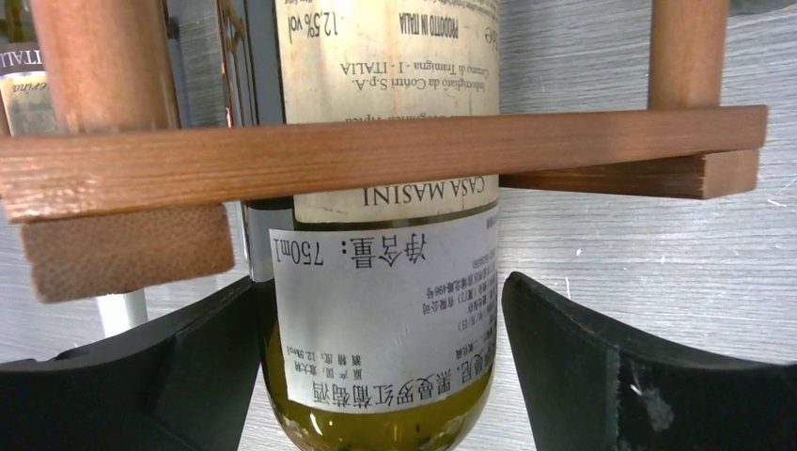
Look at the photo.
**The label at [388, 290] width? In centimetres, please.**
5.6 cm

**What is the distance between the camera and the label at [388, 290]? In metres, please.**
0.089 m

